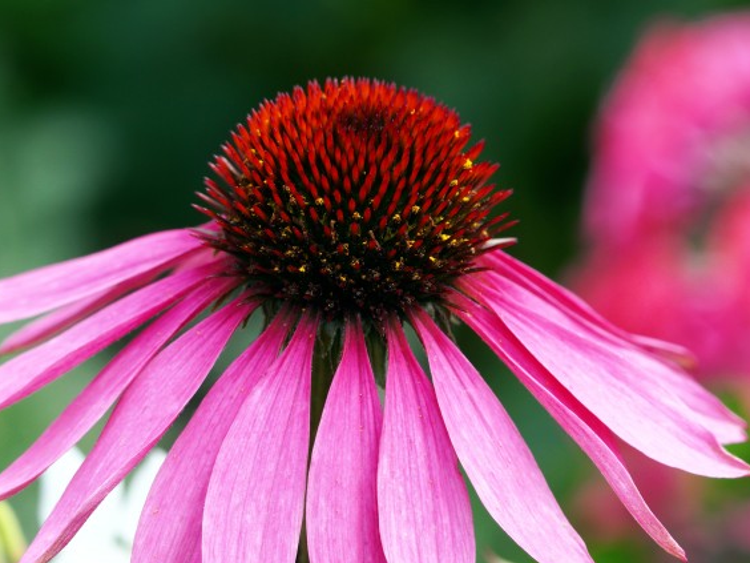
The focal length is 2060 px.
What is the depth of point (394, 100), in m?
0.265
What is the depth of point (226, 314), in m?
0.239
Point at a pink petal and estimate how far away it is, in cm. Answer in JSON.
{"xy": [351, 517], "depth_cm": 21.2}
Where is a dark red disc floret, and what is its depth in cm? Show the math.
Location: (353, 198)
Endpoints: (204, 193), (499, 201)
Size in pixels = sqrt((499 - 204)**2 + (201 - 193)**2) = 295 px
Real size ~ 3.6 cm
Depth = focal length * real size / size in pixels = 2060 * 3.6 / 295 = 25.1 cm
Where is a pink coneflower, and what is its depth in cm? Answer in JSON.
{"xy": [330, 306], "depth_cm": 23.7}
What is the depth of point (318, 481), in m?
0.214
